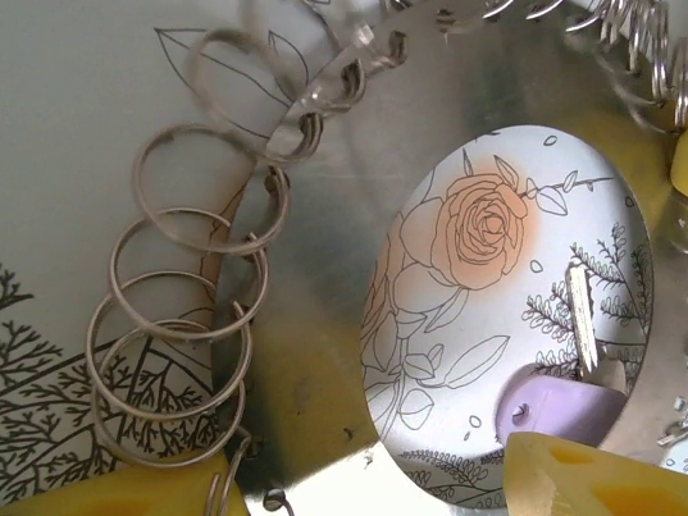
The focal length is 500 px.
<question>Has the point at [519, 313] got more than 10in of space between it and the camera?
A. Yes
B. No</question>
<answer>B. No</answer>
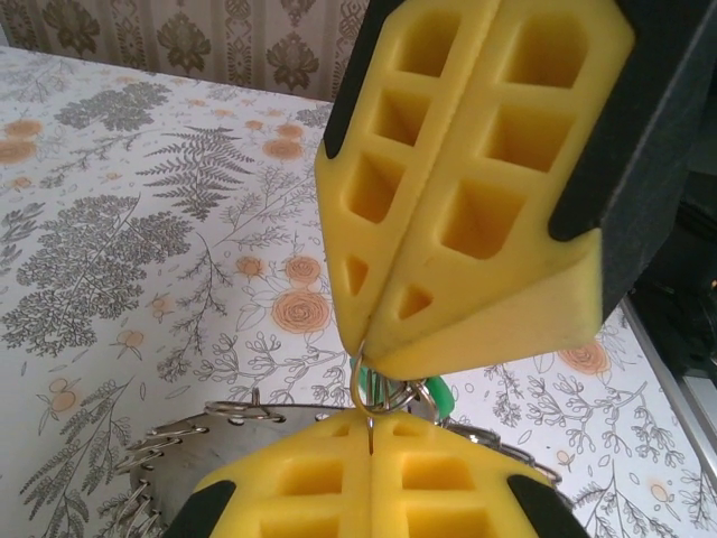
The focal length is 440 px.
<question>Has the point at [244, 322] got more than 20in of space between it and the camera?
A. Yes
B. No</question>
<answer>B. No</answer>
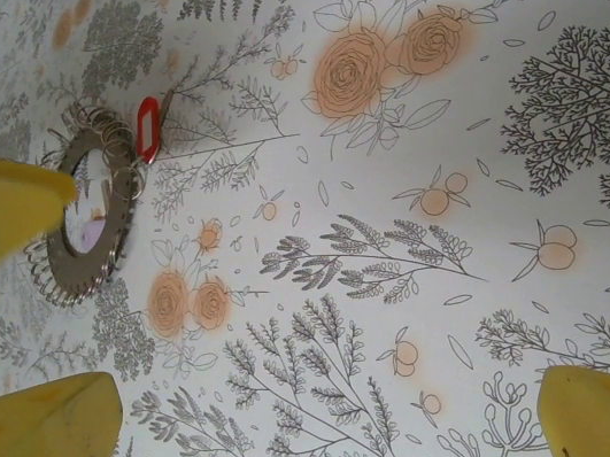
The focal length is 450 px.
<question>Has the point at [245, 233] got more than 7in of space between it and the camera?
A. Yes
B. No</question>
<answer>A. Yes</answer>
